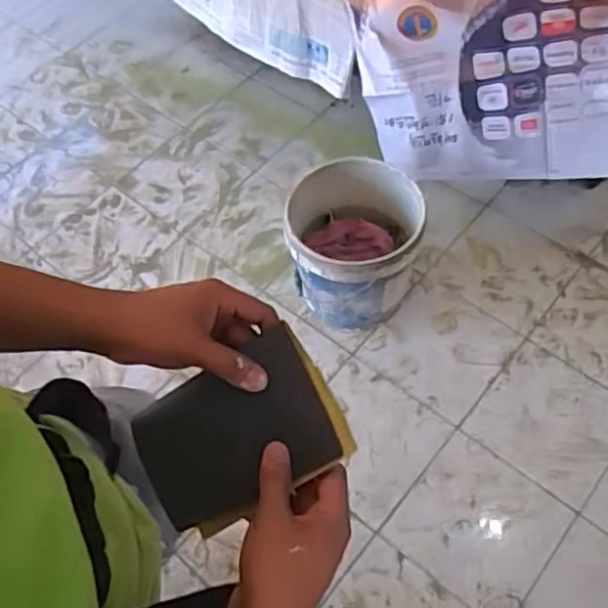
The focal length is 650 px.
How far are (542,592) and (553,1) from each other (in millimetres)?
1189

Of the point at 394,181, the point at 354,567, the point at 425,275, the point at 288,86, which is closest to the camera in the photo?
the point at 354,567

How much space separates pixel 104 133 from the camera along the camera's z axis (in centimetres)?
216.6

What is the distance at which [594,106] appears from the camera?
1.444 metres

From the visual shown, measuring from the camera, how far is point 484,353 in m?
1.632

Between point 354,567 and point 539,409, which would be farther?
point 539,409

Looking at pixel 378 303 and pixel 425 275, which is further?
pixel 425 275

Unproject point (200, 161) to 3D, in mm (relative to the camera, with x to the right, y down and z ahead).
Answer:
(-344, -474, 2159)

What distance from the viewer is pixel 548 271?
1.765 metres

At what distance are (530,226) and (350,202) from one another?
0.587 meters

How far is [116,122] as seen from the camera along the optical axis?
218.6 cm

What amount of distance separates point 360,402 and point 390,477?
0.191m

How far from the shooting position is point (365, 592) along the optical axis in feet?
4.321

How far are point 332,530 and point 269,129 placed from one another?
1.860 m

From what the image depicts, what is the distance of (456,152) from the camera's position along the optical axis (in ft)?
5.281

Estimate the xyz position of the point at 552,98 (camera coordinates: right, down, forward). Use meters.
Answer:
(0.559, -0.462, 1.456)

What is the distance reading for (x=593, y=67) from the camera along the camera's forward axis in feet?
4.517

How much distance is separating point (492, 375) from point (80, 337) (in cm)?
130.0

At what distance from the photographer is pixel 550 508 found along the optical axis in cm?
141.8

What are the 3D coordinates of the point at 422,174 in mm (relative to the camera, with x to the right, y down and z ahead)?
(306, -333, 1668)

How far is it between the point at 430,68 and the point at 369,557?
42.27 inches

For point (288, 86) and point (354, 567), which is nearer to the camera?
point (354, 567)

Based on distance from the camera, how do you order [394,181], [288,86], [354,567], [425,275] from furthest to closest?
[288,86], [425,275], [394,181], [354,567]
